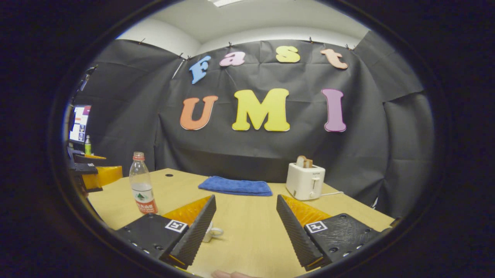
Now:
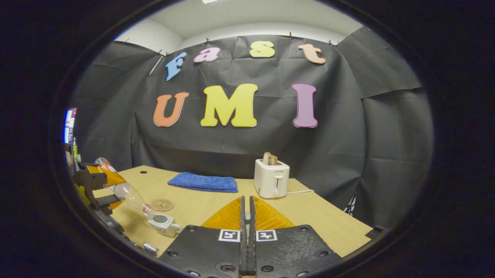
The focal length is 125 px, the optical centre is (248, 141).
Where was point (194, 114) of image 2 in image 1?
[225, 118]
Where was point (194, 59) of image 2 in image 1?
[220, 63]
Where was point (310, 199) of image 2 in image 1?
[341, 200]
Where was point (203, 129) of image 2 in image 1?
[234, 133]
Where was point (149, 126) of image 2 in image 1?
[175, 129]
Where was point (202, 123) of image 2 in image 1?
[233, 127]
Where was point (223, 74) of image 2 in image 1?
[253, 79]
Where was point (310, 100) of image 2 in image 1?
[339, 105]
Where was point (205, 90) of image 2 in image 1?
[235, 94]
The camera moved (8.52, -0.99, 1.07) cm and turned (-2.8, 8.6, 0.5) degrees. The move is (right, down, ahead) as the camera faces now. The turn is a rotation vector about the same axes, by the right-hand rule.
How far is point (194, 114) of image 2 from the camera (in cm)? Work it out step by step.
Same point in image 1: (225, 118)
Lens distortion: too large to triangulate
Depth ≈ 74.0 cm
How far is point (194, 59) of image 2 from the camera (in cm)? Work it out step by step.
Same point in image 1: (220, 63)
Lens distortion: too large to triangulate
Depth ≈ 77.6 cm
